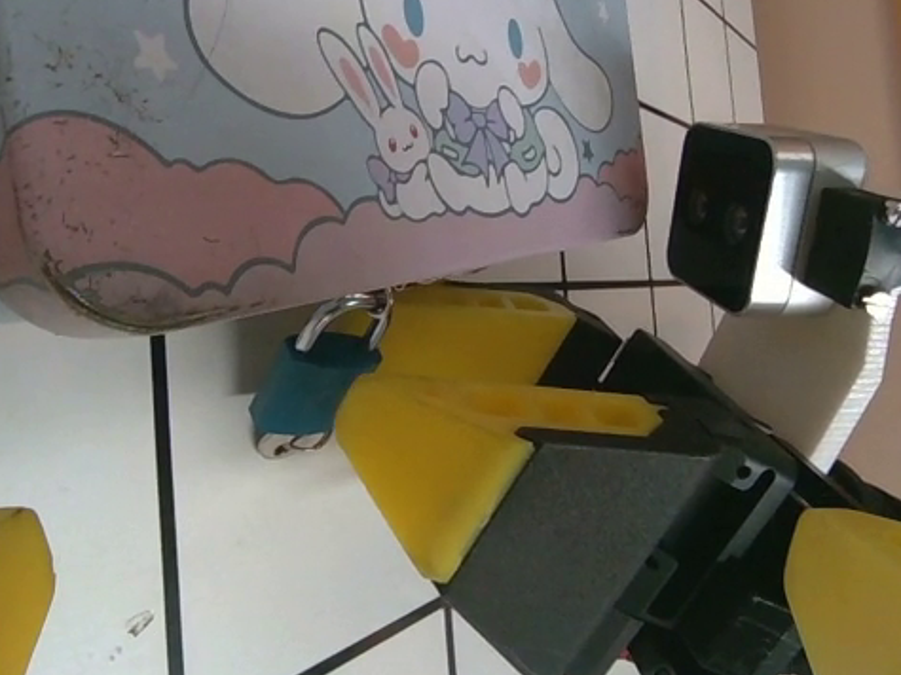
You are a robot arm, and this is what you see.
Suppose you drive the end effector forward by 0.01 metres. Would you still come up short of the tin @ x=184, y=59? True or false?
True
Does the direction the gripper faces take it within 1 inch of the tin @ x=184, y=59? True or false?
False
